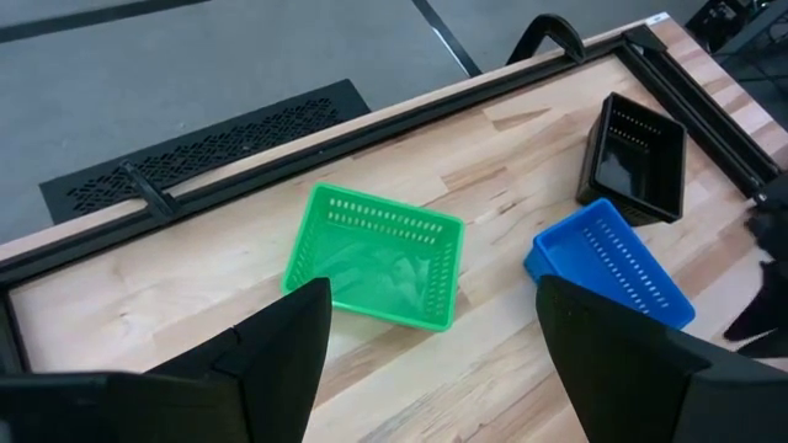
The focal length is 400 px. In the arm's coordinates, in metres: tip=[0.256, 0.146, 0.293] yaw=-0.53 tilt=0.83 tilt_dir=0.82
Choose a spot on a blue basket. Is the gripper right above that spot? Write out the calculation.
Blue basket: pixel (611, 266)
Going straight down, the gripper lands at: (337, 384)
Offset right in the picture ≈ 0.313 m
Offset up in the picture ≈ 0.132 m
Picture right, in the arm's axes = (cos(yaw), sin(yaw)) = (cos(-0.53), sin(-0.53)) = (0.863, -0.506)
Picture up, in the arm's axes = (-sin(yaw), cos(yaw)) = (0.506, 0.863)
Move = offset right × picture right + offset up × picture up = 0.313 × (0.863, -0.506) + 0.132 × (0.506, 0.863) = (0.337, -0.044) m
Goal = tip + move = (0.256, 0.146) + (0.337, -0.044) = (0.593, 0.102) m
Distance to move = √(0.337² + (-0.044)²) = 0.340 m
Lined up (within 0.02 m)? 0.340 ≥ 0.02, so no
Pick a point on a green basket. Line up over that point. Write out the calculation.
Green basket: pixel (374, 257)
Going straight down, the gripper lands at: (337, 384)
Offset right in the picture ≈ 0.032 m
Offset up in the picture ≈ 0.129 m
Picture right, in the arm's axes = (cos(yaw), sin(yaw)) = (cos(-0.53), sin(-0.53)) = (0.863, -0.506)
Picture up, in the arm's axes = (-sin(yaw), cos(yaw)) = (0.506, 0.863)
Move = offset right × picture right + offset up × picture up = 0.032 × (0.863, -0.506) + 0.129 × (0.506, 0.863) = (0.093, 0.095) m
Goal = tip + move = (0.256, 0.146) + (0.093, 0.095) = (0.349, 0.241) m
Distance to move = √(0.093² + 0.095²) = 0.133 m
Lined up already (within 0.02 m)? 0.133 ≥ 0.02, so no
